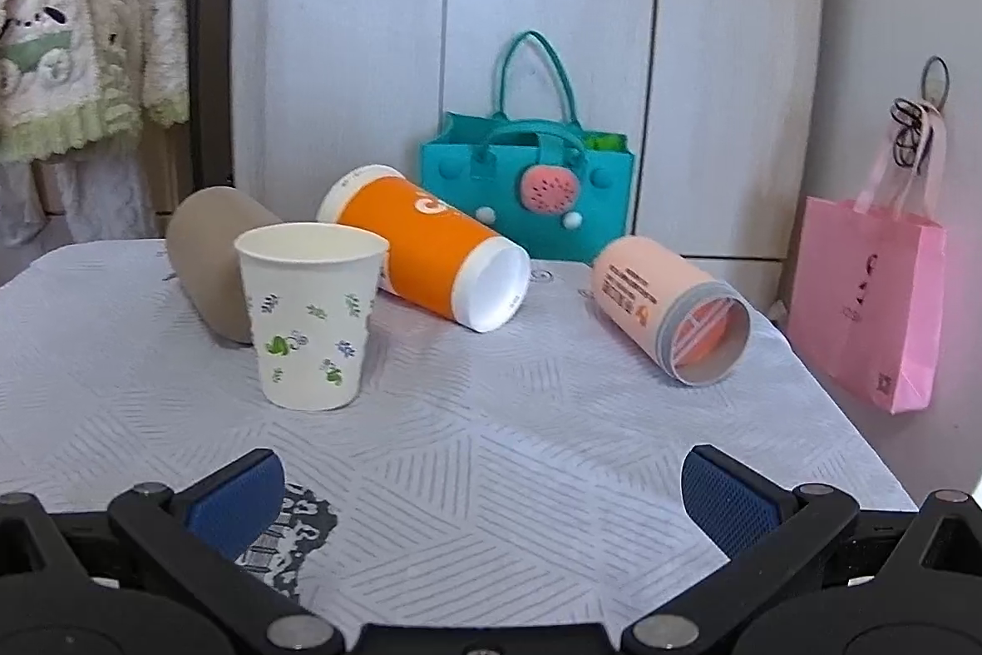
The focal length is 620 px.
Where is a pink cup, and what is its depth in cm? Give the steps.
Position in the image: (668, 304)
Endpoints: (636, 345), (699, 270)
Apparent size = √((699 - 636)² + (345 - 270)²) = 98 px
True size ≈ 5.8 cm
Depth = focal length × true size / apparent size = 620 × 5.8 / 98 = 36.7 cm
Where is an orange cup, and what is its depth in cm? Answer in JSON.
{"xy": [431, 256], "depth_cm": 37.9}
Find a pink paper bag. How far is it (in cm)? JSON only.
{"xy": [869, 300], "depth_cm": 78.7}
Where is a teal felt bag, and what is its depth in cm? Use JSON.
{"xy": [525, 187], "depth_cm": 80.9}
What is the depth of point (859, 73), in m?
0.900
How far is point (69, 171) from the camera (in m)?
0.879
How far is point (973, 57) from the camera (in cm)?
59.6
